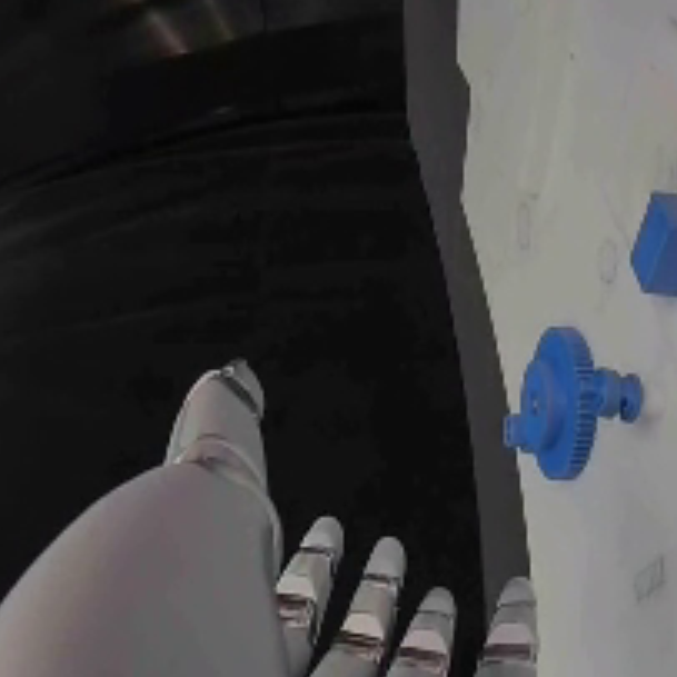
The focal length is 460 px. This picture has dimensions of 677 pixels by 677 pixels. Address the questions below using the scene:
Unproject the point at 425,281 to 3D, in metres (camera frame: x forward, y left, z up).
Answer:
(0.848, -0.162, 0.085)

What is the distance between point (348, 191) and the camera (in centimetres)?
102.5

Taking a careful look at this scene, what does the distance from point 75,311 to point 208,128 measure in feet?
2.069

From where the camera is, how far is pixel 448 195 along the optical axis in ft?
1.500

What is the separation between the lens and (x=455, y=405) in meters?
0.705

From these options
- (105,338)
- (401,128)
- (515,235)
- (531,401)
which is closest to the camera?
(531,401)

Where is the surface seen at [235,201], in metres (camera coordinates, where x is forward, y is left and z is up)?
(1.058, 0.238, 0.270)

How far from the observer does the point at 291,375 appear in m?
0.759

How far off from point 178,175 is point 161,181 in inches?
1.98

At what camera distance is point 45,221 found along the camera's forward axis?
3.907 ft

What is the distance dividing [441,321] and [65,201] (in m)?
1.161

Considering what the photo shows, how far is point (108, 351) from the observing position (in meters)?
0.841

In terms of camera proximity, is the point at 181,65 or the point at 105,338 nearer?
the point at 105,338

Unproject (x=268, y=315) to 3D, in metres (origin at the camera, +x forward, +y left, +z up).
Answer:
(0.841, 0.130, 0.036)

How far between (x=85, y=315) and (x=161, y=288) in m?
0.200

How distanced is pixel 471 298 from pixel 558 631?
23.4cm

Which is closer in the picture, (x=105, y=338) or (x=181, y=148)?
(x=105, y=338)

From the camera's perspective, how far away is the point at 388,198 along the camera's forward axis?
3.274 ft

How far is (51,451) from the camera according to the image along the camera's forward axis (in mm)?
717

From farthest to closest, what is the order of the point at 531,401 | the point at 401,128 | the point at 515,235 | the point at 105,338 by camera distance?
the point at 401,128 > the point at 105,338 > the point at 515,235 > the point at 531,401

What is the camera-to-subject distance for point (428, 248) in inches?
35.29

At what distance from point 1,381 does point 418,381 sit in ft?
3.003

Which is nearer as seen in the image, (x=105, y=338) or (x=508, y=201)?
(x=508, y=201)
